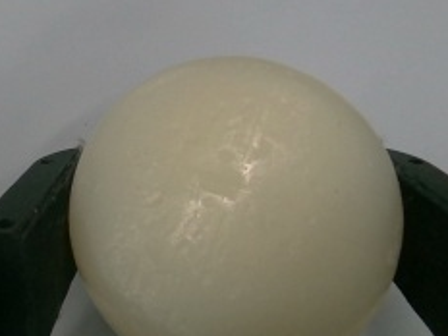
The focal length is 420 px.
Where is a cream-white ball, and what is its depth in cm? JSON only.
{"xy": [236, 213], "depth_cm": 6.8}
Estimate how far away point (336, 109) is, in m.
0.08
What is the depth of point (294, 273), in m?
0.07
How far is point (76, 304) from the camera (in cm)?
10.2
